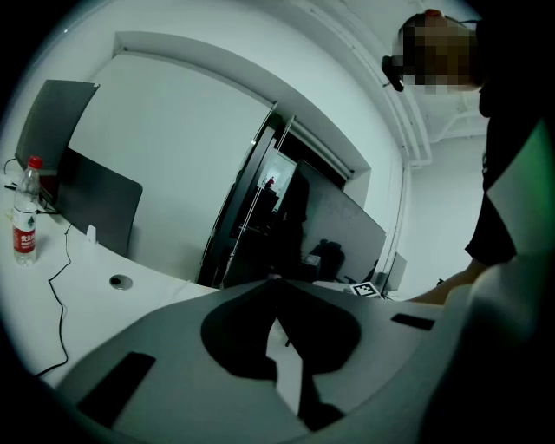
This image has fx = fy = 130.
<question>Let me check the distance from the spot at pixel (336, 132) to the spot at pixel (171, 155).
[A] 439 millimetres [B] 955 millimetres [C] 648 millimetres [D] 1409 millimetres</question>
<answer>B</answer>
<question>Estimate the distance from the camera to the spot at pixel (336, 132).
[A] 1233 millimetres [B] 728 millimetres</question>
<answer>B</answer>
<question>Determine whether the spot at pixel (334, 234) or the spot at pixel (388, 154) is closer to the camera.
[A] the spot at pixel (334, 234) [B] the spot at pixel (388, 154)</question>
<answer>A</answer>
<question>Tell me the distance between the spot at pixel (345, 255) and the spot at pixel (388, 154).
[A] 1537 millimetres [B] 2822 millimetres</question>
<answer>A</answer>
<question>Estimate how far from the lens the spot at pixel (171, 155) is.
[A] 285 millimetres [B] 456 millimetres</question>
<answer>B</answer>
